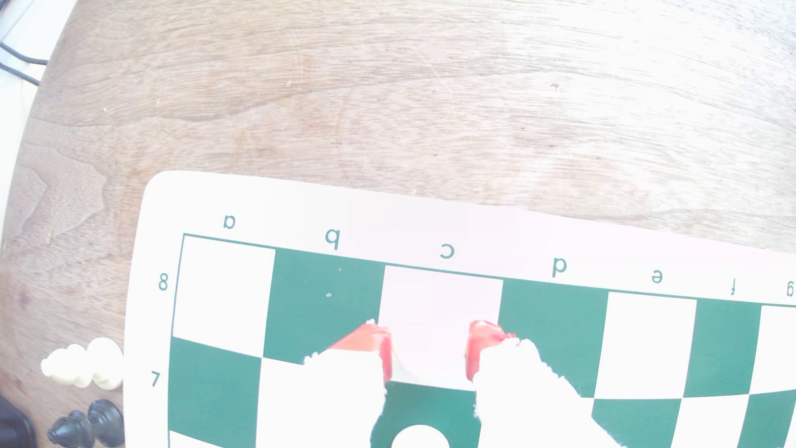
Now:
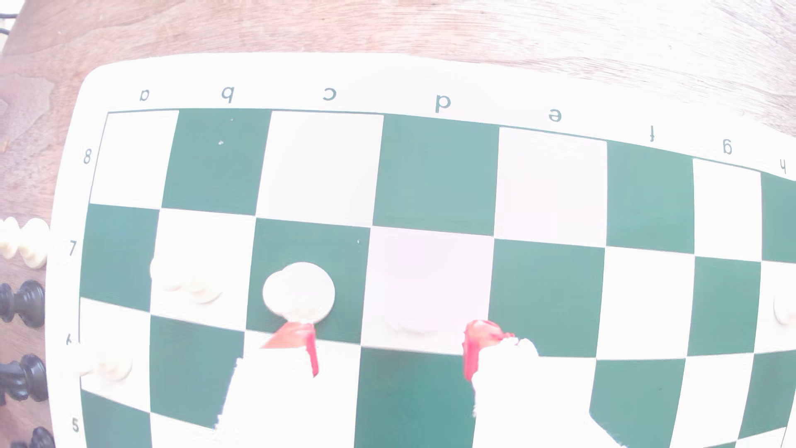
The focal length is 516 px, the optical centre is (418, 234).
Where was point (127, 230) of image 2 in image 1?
[223, 371]
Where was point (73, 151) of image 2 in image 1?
[143, 271]
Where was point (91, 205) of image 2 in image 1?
[174, 339]
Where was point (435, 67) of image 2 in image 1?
[553, 225]
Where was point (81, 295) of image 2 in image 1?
[170, 429]
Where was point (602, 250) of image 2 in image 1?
[681, 398]
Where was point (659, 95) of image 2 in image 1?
[744, 244]
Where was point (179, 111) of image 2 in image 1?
[276, 250]
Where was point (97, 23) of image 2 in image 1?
[154, 111]
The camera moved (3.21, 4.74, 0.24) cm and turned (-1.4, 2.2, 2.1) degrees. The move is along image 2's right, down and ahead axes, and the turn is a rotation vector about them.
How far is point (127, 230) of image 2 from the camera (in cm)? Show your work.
Same point in image 1: (223, 371)
Lens distortion: too large to triangulate
Depth ≈ 15.5 cm
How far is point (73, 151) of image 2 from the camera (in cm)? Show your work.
Same point in image 1: (143, 271)
Lens distortion: too large to triangulate
Depth ≈ 15.8 cm
